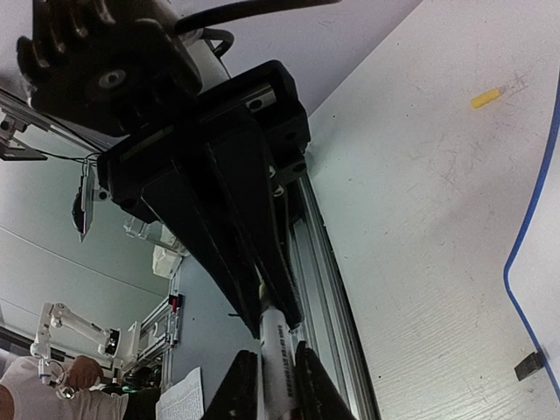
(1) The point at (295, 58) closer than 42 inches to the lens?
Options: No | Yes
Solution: Yes
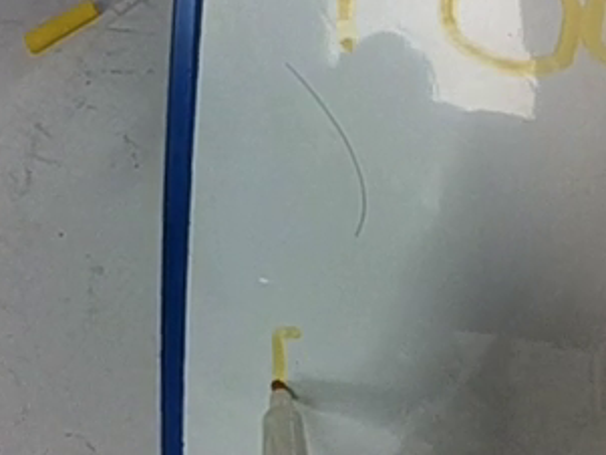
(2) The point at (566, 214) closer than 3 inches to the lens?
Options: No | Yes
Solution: No
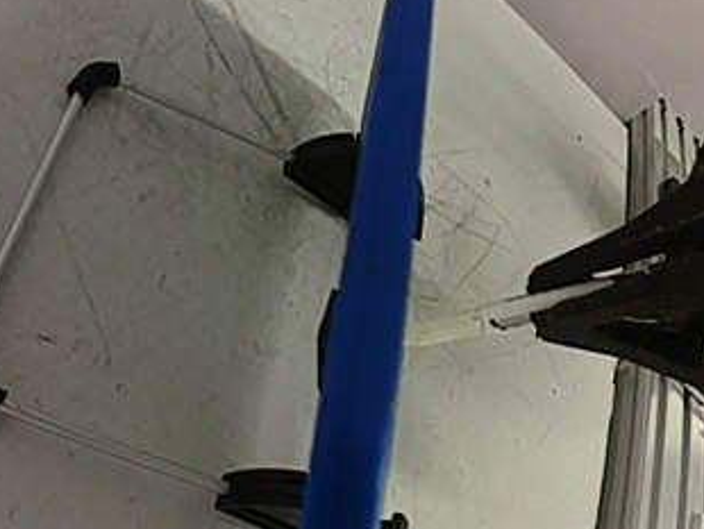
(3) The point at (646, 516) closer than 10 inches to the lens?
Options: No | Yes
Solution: No
